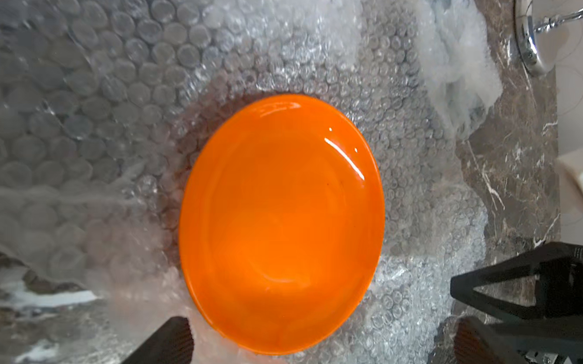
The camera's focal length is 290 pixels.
distance from camera to the spot at pixel (472,351) ... 8.3cm
the spot at pixel (166,345) range from camera ... 8.8cm
less depth (the spot at pixel (21,130) vs the spot at pixel (255,183)) ... the spot at pixel (21,130)
the spot at pixel (383,156) vs the spot at pixel (145,61) farther ... the spot at pixel (383,156)
